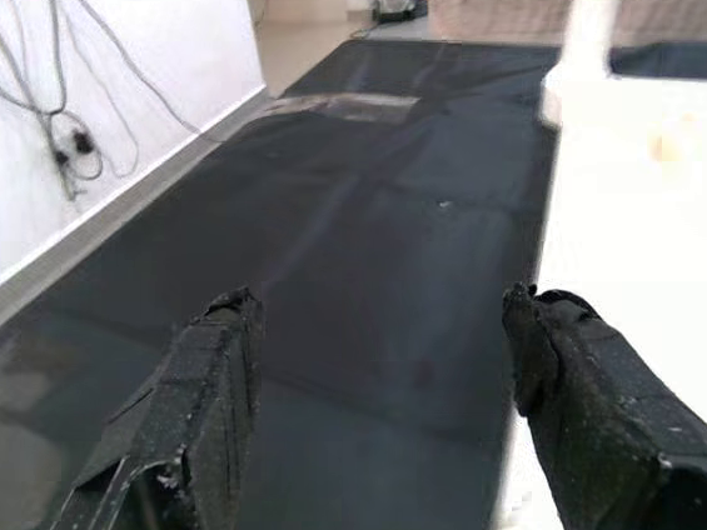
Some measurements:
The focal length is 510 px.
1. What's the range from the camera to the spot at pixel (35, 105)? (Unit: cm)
approx. 133 cm
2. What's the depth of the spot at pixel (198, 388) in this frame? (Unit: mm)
approx. 68 mm
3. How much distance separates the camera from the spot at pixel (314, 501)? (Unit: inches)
approx. 8 in
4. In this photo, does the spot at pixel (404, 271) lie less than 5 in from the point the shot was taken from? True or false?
false
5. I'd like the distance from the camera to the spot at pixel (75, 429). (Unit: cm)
approx. 23 cm
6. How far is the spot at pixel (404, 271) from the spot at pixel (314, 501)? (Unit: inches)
approx. 6 in
